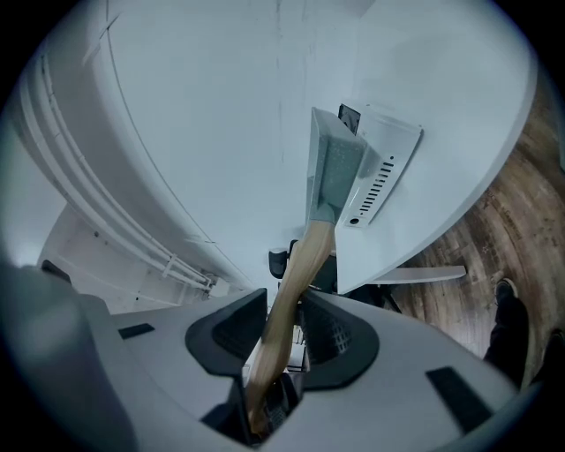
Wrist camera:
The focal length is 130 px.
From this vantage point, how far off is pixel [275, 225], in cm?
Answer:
127 cm
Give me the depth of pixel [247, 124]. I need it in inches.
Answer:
23 in
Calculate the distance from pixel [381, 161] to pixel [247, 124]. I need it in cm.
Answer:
67 cm
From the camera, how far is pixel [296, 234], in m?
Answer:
1.35 m
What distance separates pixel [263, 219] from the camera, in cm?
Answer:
123 cm
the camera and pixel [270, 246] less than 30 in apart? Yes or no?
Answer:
no
